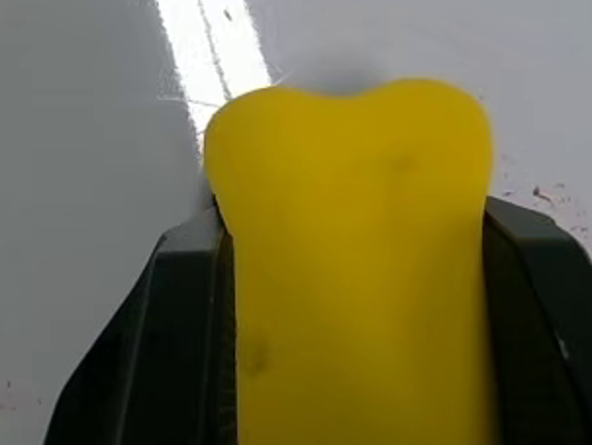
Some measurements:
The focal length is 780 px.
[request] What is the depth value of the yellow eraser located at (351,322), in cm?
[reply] 8.5 centimetres.
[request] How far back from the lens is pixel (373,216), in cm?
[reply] 9.0 centimetres.
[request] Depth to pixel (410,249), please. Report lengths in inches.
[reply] 3.5 inches.
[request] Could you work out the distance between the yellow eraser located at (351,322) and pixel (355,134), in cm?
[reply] 2.4 centimetres.
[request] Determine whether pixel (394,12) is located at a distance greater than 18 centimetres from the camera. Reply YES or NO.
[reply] NO.
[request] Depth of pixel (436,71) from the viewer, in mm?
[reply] 119 millimetres.
